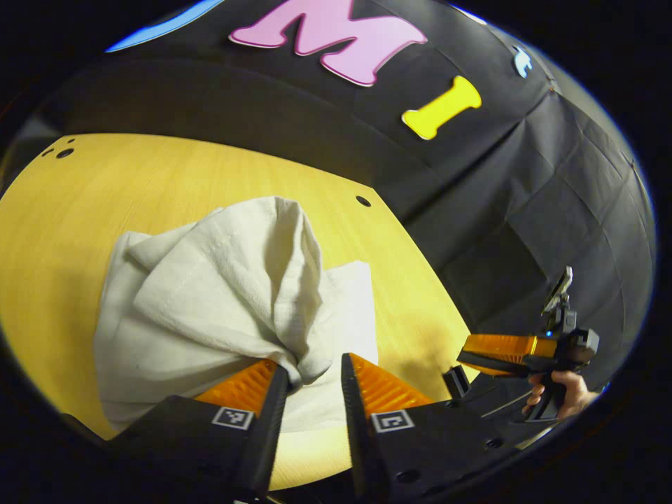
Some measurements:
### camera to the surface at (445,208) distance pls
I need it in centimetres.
The depth is 79.4 centimetres.

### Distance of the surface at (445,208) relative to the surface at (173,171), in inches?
34.8 inches

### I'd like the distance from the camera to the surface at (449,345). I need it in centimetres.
Around 43.5 centimetres.

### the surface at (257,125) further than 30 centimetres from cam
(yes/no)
Yes.

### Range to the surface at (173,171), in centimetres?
Looks like 33.5 centimetres.

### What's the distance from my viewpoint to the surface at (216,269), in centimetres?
15.0 centimetres or so.

